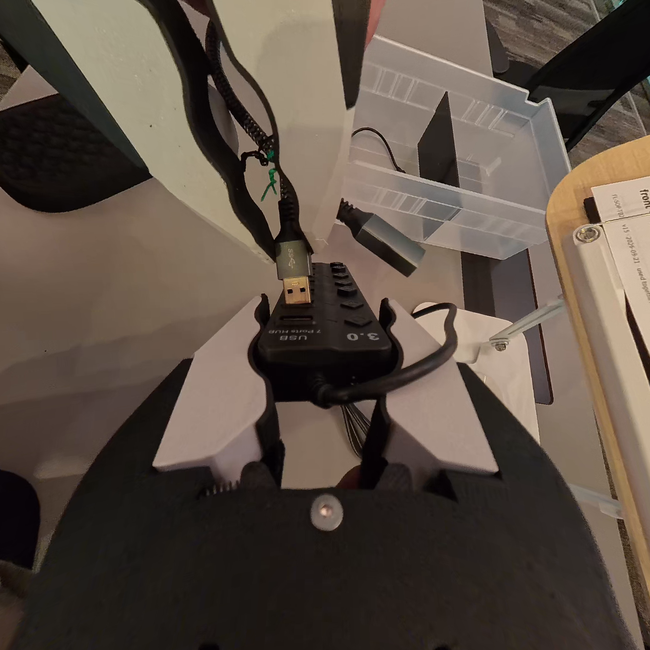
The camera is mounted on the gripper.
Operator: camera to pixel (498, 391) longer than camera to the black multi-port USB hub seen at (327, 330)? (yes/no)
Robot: Yes
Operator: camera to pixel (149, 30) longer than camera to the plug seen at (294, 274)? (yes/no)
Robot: No
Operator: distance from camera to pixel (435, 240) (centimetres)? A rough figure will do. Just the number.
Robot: 37
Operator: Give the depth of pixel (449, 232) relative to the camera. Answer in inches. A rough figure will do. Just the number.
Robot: 14
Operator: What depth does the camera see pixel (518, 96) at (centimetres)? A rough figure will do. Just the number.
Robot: 37
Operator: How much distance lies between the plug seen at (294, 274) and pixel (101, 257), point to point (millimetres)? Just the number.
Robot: 262
